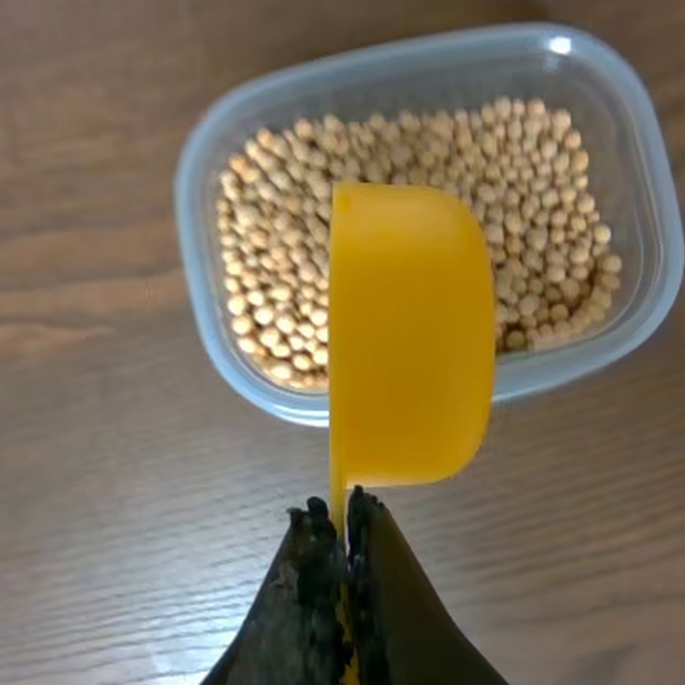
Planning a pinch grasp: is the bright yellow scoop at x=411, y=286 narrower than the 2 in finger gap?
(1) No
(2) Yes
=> (2) Yes
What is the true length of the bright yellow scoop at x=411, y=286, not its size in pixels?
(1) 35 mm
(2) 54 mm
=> (2) 54 mm
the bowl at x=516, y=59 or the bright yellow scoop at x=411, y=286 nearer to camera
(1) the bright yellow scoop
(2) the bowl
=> (1) the bright yellow scoop
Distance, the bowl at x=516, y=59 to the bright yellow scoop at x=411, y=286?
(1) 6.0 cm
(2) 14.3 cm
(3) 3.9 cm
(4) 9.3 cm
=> (2) 14.3 cm
